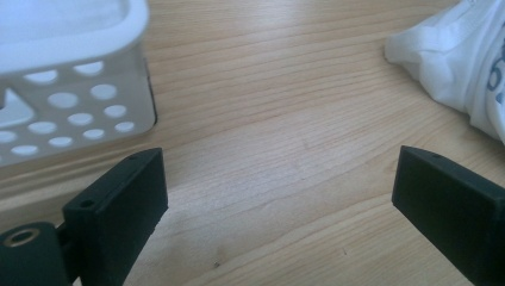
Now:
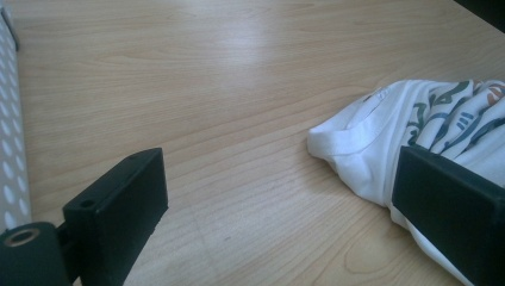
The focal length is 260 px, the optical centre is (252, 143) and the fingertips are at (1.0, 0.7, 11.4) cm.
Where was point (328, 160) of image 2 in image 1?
[409, 60]
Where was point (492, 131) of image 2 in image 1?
out of view
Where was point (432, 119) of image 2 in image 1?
out of view
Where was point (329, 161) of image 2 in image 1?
[410, 62]
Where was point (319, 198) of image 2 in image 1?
[396, 97]
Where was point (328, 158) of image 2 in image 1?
[411, 56]
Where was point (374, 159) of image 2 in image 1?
[460, 61]
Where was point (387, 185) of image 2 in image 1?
[472, 84]
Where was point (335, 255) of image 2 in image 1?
[412, 145]
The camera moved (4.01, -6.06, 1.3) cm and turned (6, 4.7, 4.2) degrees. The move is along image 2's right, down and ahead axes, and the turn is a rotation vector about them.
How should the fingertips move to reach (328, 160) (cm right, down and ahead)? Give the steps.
Match in image 1: (409, 60)
Lens distortion: small
Without the rotation = (409, 60) rotated by (-6, -4.7, -4.2) degrees = (372, 82)
Parallax in y = 82 - 160 = -78 px
Pixels from centre = 82 - 143 = -61 px
Depth = (focal length · move down - pixels from centre · move ahead) / parallax = (260 · (-6.06) - (-61) · 1.3) / (-78) = (-1575.6 - (-79.3)) / (-78) = -1496.3 / (-78) = 19.2 cm
Right of the camera = (x - centre x) · depth / focal length = (328 - 252) · 19.2 / 260 = 5.6 cm
Down from the camera = (y - centre y) · depth / focal length = (160 - 143) · 19.2 / 260 = 1.3 cm
From the fingertips = (right, down, depth) - fingertips = (5.6, 1.3, 19.2) - (1.0, 0.7, 11.4) = (4.6, 0.6, 7.8) cm
Between the fingers? no
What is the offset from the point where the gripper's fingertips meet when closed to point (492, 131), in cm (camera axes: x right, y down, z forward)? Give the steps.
Match in image 1: out of view, so can't triangulate
Estimated depth ≈ 15.5 cm
Right of the camera ≈ 14.5 cm
Down from the camera ≈ -0.7 cm
From the fingertips = (right, down, depth) - fingertips = (14.5, -0.7, 15.5) - (1.0, 0.7, 11.4) = (13.5, -1.4, 4.1) cm
Between the fingers? no
